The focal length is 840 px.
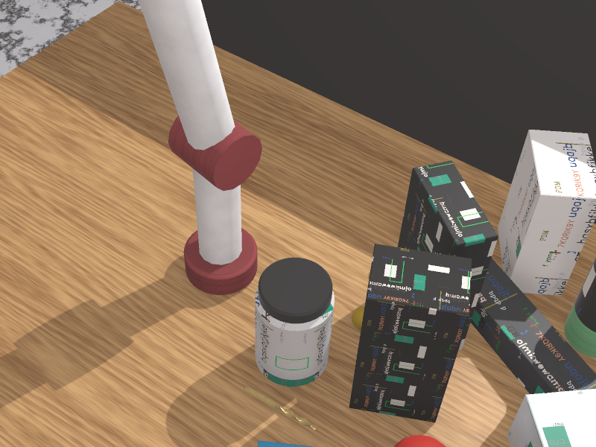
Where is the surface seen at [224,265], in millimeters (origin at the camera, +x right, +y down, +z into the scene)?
(-77, 44, 886)

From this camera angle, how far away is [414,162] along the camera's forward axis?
1.05m

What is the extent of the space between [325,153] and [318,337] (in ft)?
1.12

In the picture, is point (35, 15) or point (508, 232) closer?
point (508, 232)

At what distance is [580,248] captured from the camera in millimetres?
859

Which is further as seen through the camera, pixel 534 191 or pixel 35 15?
pixel 35 15

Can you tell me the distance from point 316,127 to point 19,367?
0.48 meters

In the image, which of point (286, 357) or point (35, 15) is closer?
point (286, 357)

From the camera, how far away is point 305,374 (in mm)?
812

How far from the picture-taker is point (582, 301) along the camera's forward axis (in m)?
0.84

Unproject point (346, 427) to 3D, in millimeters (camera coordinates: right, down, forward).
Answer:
(47, 195, 804)

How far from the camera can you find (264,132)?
1080 millimetres

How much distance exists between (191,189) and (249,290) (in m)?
0.17

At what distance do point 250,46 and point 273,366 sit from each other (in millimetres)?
777

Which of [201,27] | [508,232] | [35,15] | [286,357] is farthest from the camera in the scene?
[35,15]

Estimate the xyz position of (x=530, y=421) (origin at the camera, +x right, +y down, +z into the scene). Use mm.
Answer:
(205, 174, 739)

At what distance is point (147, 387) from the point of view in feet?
2.71

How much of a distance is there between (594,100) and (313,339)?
577mm

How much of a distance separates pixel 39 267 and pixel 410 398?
0.43 metres

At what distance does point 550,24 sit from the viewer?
1.08m

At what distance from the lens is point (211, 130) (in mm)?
739

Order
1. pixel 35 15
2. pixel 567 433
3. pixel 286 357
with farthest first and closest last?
pixel 35 15 > pixel 286 357 > pixel 567 433

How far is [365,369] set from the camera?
76.3cm
